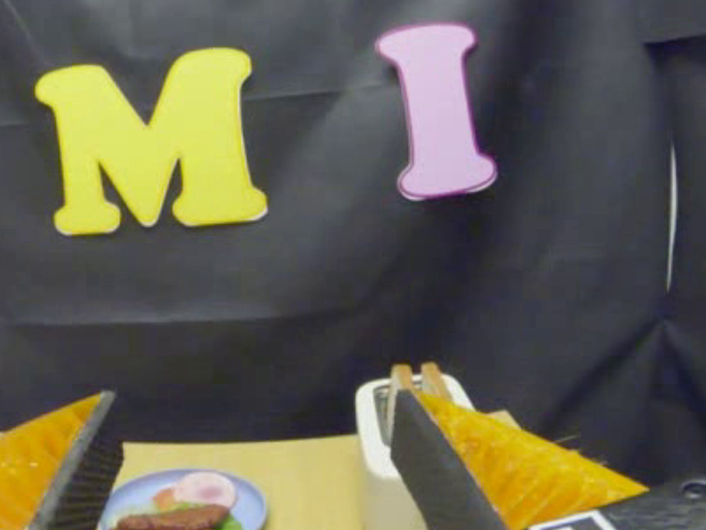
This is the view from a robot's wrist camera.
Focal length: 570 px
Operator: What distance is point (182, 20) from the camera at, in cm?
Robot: Estimated at 77.5 cm.
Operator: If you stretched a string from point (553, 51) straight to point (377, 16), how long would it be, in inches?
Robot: 11.9 in or so.
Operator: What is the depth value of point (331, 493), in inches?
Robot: About 27.1 in from the camera.
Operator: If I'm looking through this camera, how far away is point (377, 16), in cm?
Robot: 81.2 cm, roughly.
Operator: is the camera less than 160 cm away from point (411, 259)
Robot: yes
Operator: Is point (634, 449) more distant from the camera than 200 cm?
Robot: no
